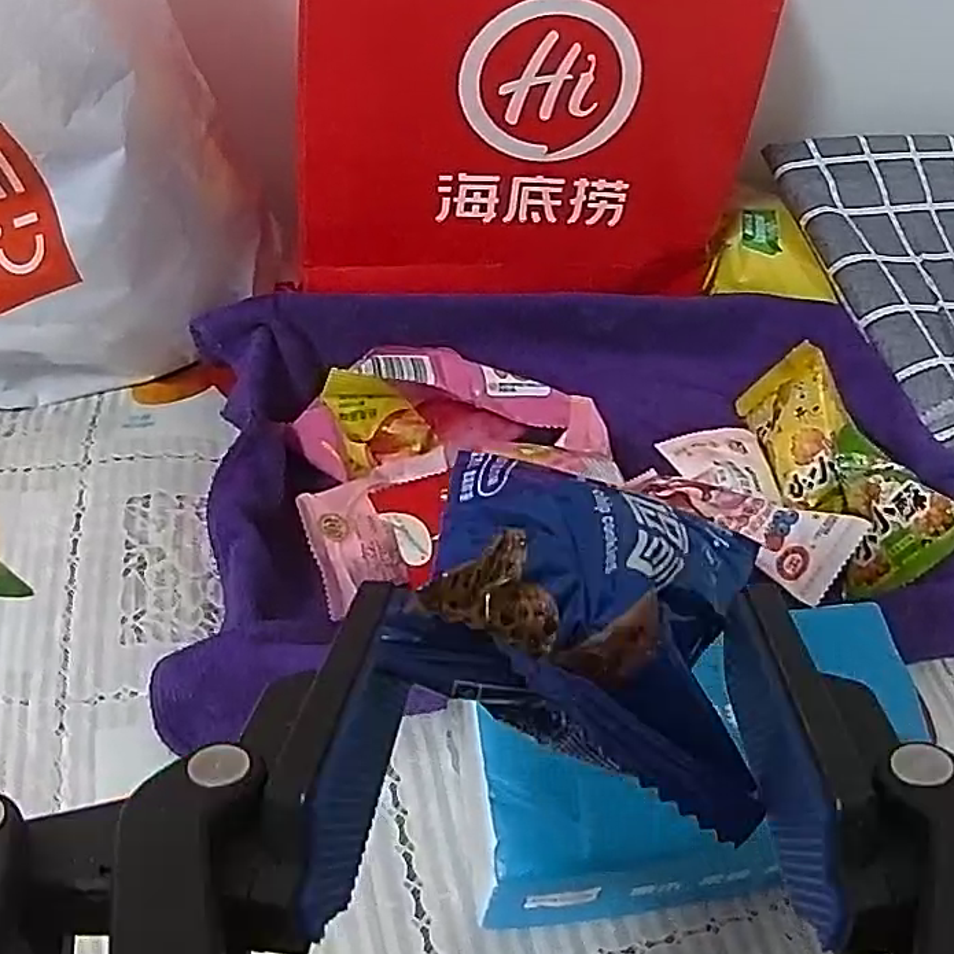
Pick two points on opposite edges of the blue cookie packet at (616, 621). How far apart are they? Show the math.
Physical size ≈ 4.0 cm
Edges: (553, 747), (673, 509)
Size in the image = √((673 - 553)² + (747 - 509)²) = 267 px
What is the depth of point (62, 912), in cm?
6.1
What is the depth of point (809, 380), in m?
0.388
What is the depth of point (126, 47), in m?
0.278
